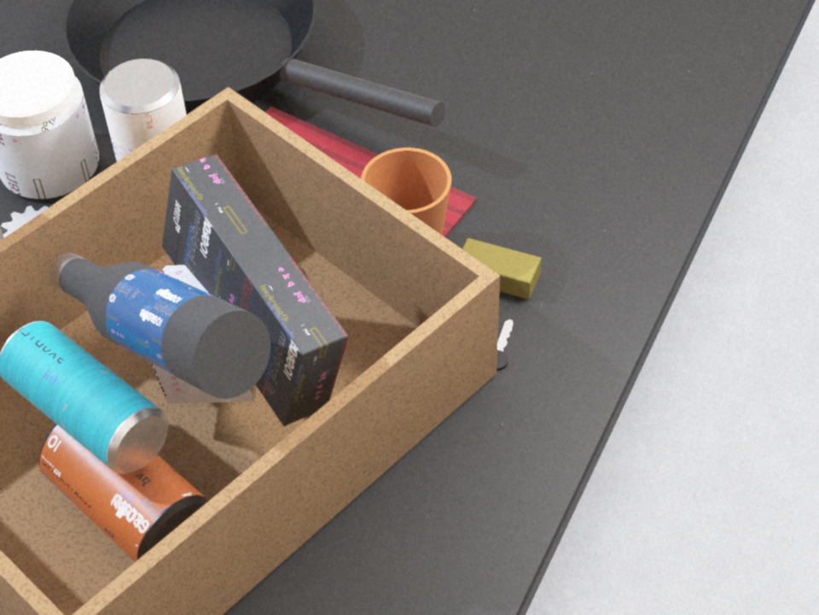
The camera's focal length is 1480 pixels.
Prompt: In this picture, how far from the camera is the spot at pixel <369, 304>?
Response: From where the picture was taken, the spot at pixel <369, 304> is about 1.22 metres away.

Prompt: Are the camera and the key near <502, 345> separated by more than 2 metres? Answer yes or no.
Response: No

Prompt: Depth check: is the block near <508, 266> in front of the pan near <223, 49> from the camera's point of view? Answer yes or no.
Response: Yes

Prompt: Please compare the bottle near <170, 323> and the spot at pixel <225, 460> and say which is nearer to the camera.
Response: Between the bottle near <170, 323> and the spot at pixel <225, 460>, the one more in the foreground is the bottle near <170, 323>.

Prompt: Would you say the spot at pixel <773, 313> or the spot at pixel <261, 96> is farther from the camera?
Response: Given the spot at pixel <773, 313> and the spot at pixel <261, 96>, the farther one from the lens is the spot at pixel <773, 313>.

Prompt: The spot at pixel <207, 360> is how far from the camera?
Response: The estimated depth of the spot at pixel <207, 360> from the camera is 0.95 metres.

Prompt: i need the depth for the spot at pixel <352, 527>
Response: Relative to the camera, the spot at pixel <352, 527> sits at a depth of 1.09 metres.

